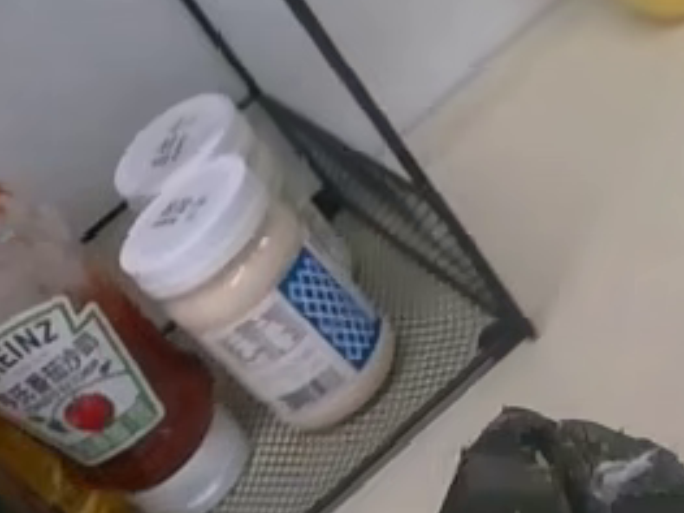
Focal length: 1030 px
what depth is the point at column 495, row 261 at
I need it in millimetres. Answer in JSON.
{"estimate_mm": 424}
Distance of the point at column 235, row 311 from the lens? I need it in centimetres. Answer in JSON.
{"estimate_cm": 36.6}
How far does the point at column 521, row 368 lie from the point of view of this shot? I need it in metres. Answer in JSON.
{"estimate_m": 0.370}
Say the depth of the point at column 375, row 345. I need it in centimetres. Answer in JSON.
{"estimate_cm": 39.4}
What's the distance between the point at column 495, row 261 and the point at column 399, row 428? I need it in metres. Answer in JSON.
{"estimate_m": 0.088}
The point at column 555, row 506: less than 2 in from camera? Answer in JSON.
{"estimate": false}
